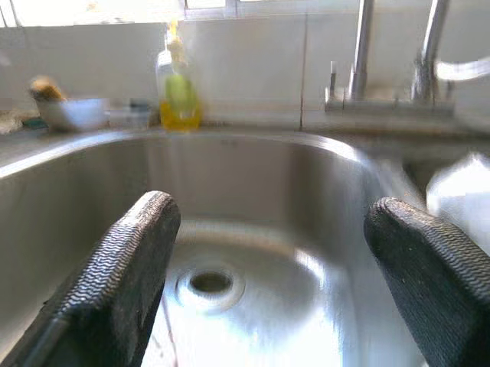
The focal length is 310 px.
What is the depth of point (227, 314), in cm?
41.8
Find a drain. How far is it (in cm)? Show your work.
Location: (208, 290)
Edge pixels: (176, 289), (243, 289)
Size in the image = 243 − 176 = 67 px
Actual size ≈ 9.9 cm
Depth = focal length × actual size / size in the image = 310 × 9.9 / 67 = 45.8 cm
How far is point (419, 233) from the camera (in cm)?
7.4
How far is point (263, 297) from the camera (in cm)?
44.4
